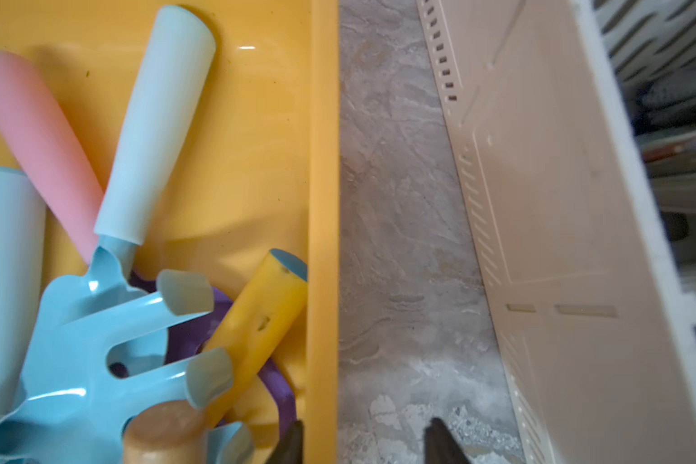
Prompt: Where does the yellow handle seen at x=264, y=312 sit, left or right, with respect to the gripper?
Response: left

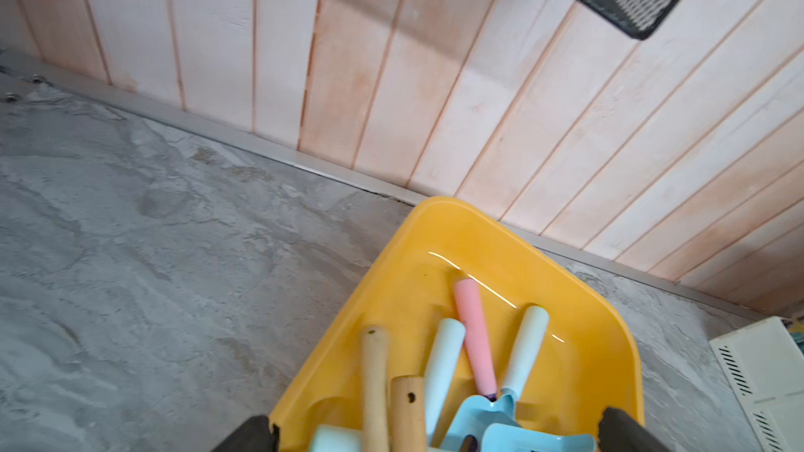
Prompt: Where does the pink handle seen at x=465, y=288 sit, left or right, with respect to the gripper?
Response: right

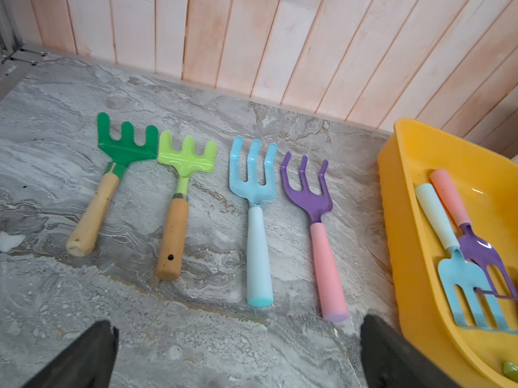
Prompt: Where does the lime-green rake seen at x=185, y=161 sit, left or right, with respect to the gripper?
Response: left

